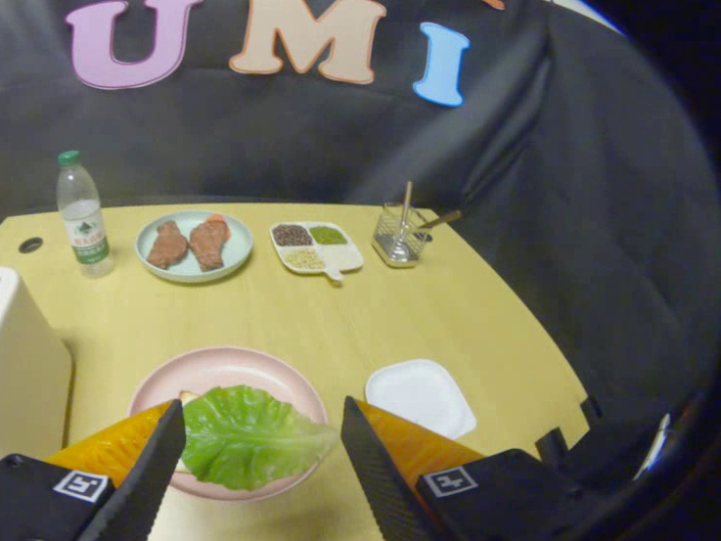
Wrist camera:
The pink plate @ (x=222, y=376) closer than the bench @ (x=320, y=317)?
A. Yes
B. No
A. Yes

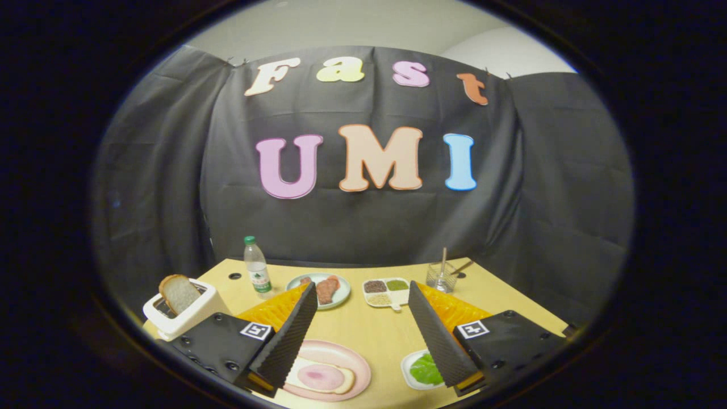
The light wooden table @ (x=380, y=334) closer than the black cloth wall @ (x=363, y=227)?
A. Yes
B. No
A. Yes

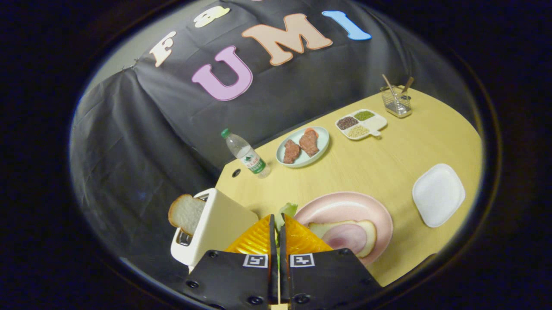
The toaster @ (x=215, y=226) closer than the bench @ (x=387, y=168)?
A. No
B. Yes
B. Yes

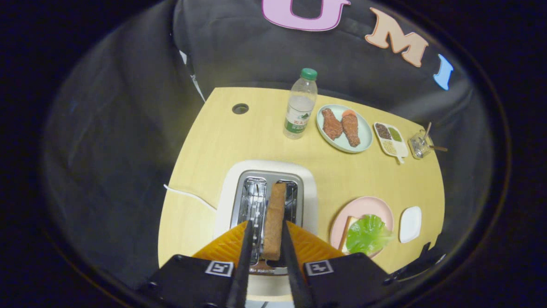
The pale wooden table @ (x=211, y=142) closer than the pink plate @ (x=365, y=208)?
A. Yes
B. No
B. No

